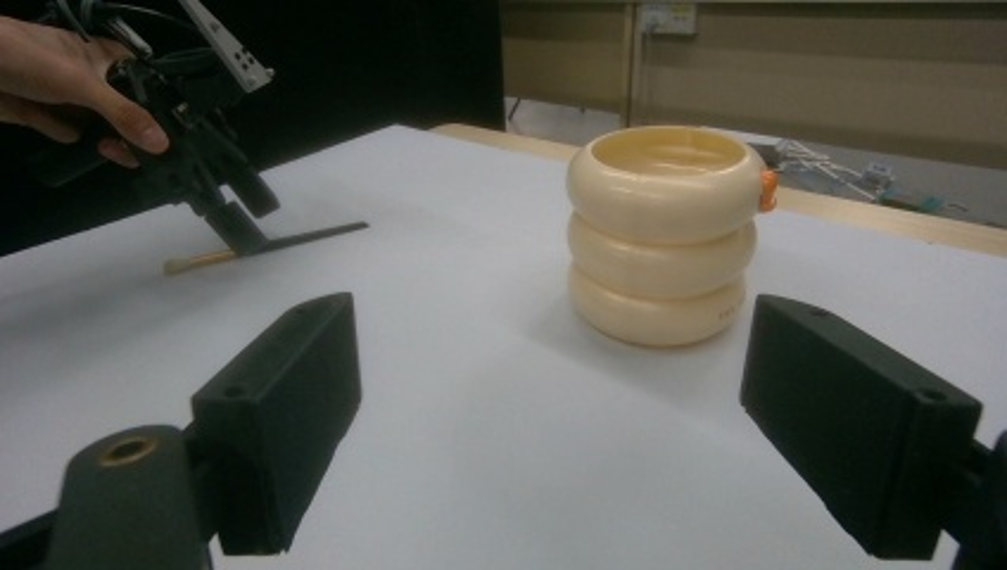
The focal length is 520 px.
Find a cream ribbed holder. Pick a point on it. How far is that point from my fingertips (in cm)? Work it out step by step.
Where the fingertips would meet: pixel (543, 315), depth ≈ 11.2 cm
Cream ribbed holder: pixel (668, 184), depth ≈ 23.7 cm
Forward = object depth - fingertip depth = 23.7 - 11.2 = 12.5 cm
Right of the fingertips ≈ 6.7 cm
Down from the fingertips ≈ -5.3 cm
Distance = sqrt(forward^2 + right^2 + down^2) = sqrt(12.5^2 + 6.7^2 + (-5.3)^2) = 15.1 cm
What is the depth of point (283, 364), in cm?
7.1
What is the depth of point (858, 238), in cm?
37.2
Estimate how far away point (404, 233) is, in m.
0.430
